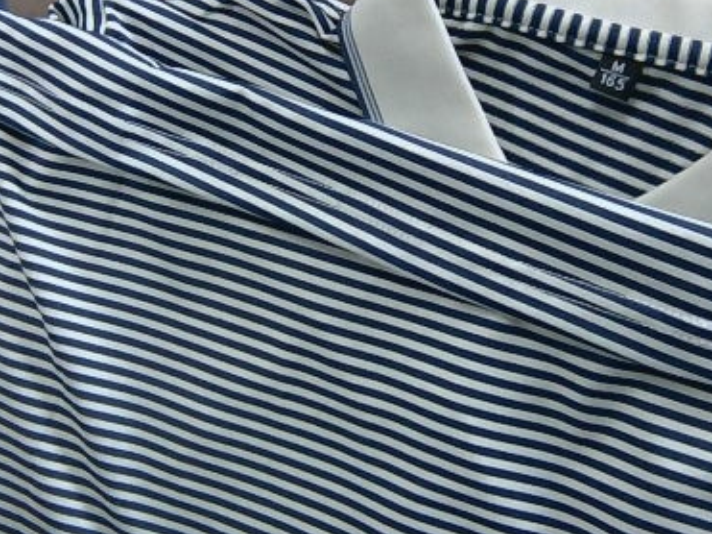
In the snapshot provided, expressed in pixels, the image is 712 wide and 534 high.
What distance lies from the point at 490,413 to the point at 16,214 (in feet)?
0.68

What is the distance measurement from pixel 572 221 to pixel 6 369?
0.778ft

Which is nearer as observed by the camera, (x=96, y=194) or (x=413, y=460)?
(x=413, y=460)

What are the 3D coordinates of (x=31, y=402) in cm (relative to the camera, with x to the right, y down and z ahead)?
(-13.2, 5.5, 37.1)

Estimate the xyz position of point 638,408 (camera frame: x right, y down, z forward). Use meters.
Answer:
(0.094, 0.047, 0.296)

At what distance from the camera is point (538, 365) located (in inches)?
12.09

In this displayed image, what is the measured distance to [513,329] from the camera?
1.011ft

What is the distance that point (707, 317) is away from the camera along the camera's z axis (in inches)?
11.16

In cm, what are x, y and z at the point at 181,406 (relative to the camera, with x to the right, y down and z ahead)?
(-6.8, 5.4, 35.5)

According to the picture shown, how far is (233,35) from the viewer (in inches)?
13.44

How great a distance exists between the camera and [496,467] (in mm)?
312

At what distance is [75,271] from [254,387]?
3.52 inches

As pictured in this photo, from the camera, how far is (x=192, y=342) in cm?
35.2

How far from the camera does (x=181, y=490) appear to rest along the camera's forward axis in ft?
1.17

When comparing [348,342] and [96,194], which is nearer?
[348,342]

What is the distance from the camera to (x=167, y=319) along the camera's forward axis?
1.170 feet

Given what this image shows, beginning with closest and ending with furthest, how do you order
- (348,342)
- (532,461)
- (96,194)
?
(532,461) → (348,342) → (96,194)

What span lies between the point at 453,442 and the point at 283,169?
116 millimetres

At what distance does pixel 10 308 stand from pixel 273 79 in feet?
0.48

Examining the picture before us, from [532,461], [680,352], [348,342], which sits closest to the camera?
[680,352]

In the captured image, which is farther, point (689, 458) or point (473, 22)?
point (473, 22)

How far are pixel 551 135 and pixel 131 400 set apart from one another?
194 millimetres

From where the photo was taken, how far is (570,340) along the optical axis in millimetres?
301
